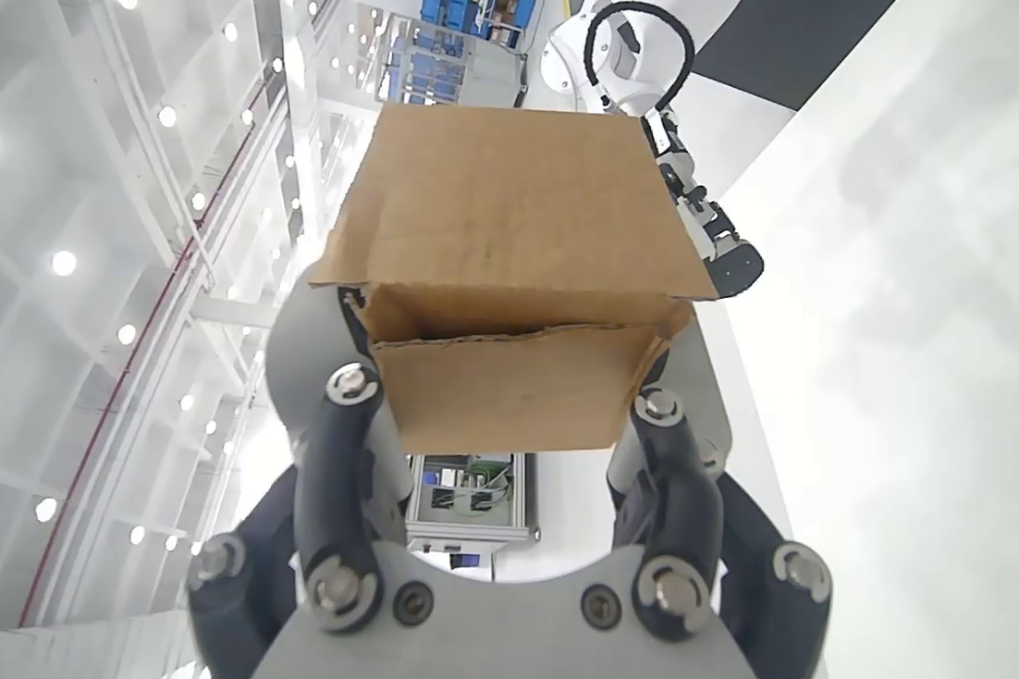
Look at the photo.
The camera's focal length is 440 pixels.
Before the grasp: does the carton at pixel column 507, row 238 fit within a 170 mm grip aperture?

Yes.

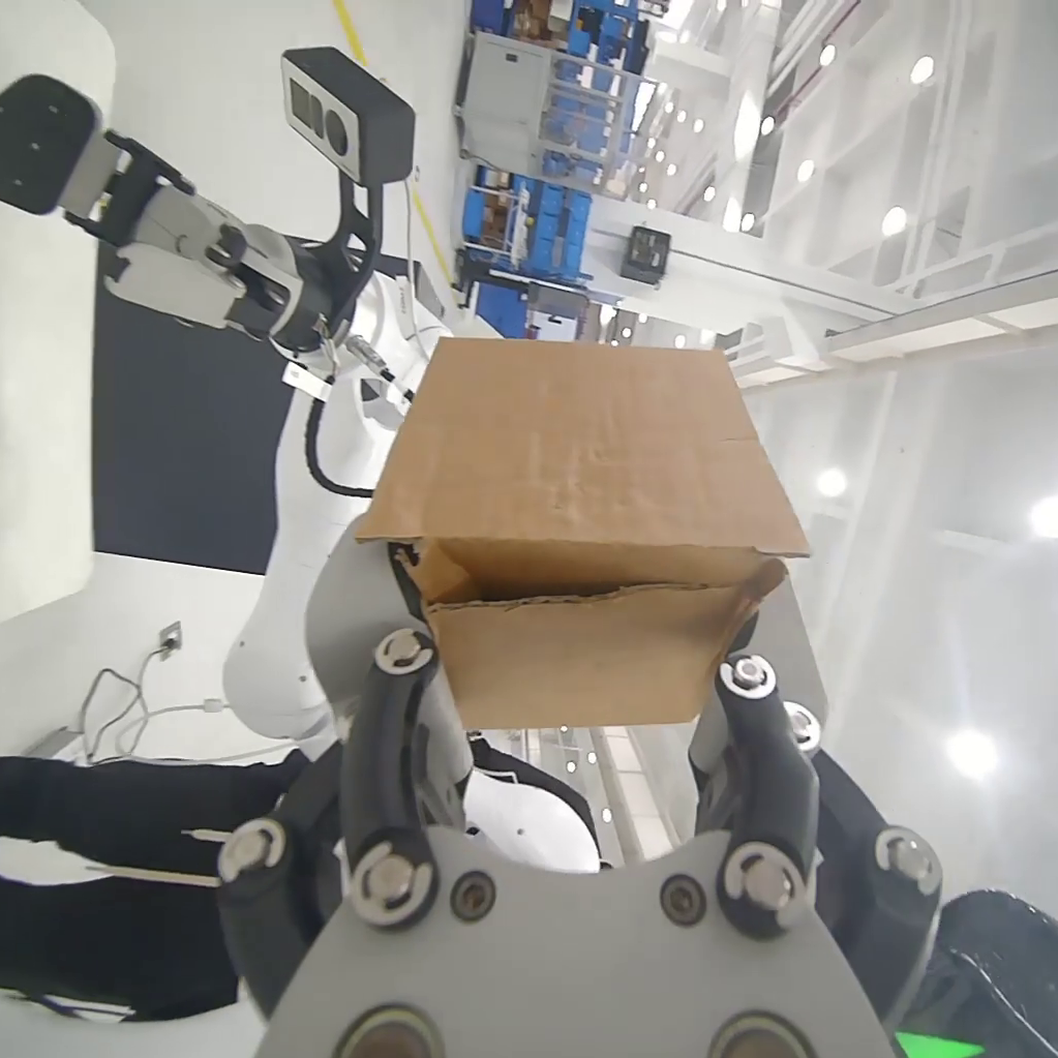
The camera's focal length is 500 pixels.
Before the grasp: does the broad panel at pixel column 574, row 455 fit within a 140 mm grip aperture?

Yes.

